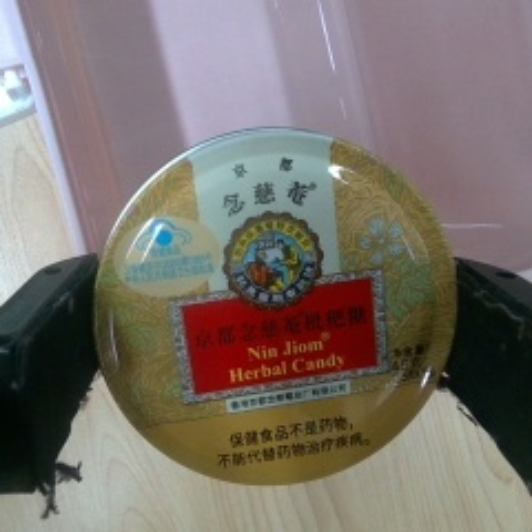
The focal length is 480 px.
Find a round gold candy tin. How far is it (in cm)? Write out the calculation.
Position in the image: (275, 291)
Edge pixels: (96, 307), (455, 307)
Size in pixels = 455 - 96 = 359 px
Real size: about 6.4 cm
Distance = focal length * real size / size in pixels = 480 * 6.4 / 359 = 8.6 cm
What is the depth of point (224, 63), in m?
0.254
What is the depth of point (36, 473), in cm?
6.9
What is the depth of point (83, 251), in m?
0.124
